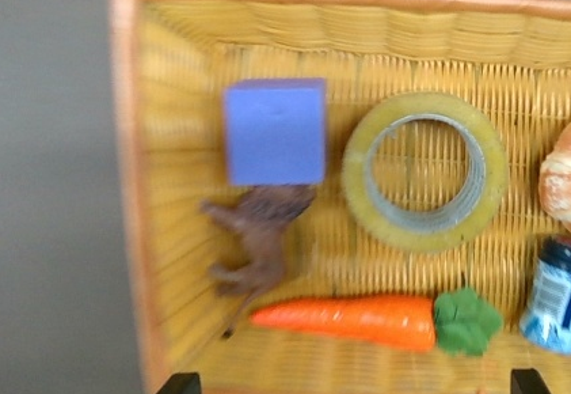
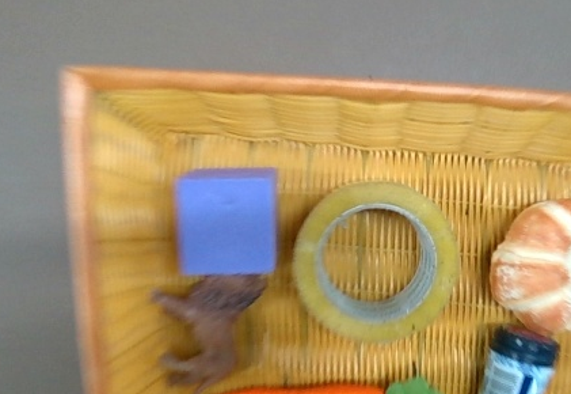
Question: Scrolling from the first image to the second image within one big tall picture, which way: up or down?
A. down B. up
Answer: B. up

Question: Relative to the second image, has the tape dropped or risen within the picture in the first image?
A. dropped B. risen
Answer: B. risen

